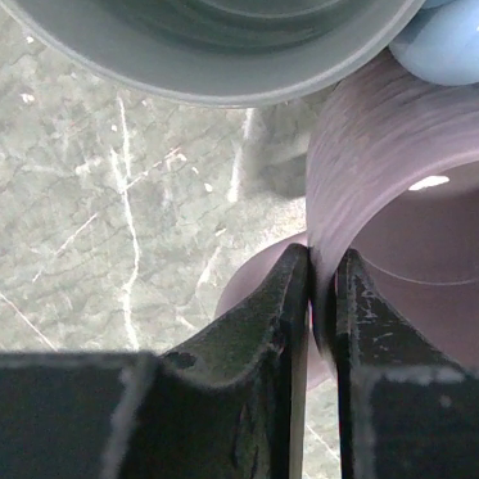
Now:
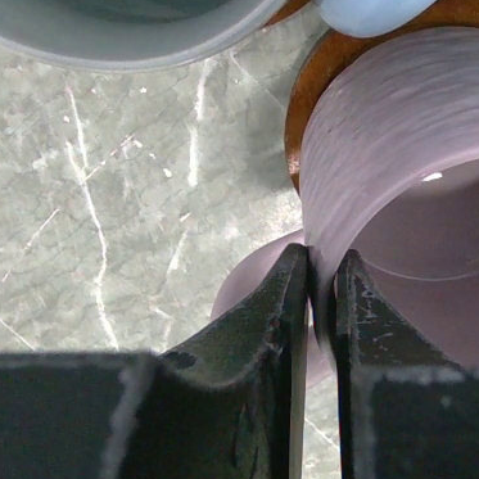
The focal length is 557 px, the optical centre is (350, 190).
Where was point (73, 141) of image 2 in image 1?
[118, 150]
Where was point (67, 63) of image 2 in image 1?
[158, 94]
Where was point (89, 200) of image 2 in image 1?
[127, 209]
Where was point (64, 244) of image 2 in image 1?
[98, 250]
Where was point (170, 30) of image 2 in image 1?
[255, 65]
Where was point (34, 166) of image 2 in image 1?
[76, 171]
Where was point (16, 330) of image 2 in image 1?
[40, 330]
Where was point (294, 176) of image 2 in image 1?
hidden
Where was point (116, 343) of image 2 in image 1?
[138, 350]
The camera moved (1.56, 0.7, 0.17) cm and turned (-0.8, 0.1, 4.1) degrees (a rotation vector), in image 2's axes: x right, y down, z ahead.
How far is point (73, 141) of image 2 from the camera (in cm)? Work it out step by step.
Match in image 1: (118, 150)
Lens distortion: small
Without the rotation = (118, 150) rotated by (0.8, -0.1, -4.1) degrees = (114, 159)
Shift in x = 114 - 73 = 41 px
Pixels from centre = 114 - 350 = -236 px
Depth = (focal length × move right - pixels from centre × move ahead) / shift = (557 × 1.56 - (-236) × 0.17) / 41 = (868.92 - (-40.12)) / 41 = 909.04 / 41 = 22.2 cm
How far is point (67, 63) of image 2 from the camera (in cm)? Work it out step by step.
Match in image 1: (158, 94)
Lens distortion: small
Without the rotation = (158, 94) rotated by (0.8, -0.1, -4.1) degrees = (150, 100)
Shift in x = 150 - 67 = 83 px
Pixels from centre = 150 - 350 = -200 px
Depth = (focal length × move right - pixels from centre × move ahead) / shift = (557 × 1.56 - (-200) × 0.17) / 83 = (868.92 - (-34)) / 83 = 902.92 / 83 = 10.9 cm
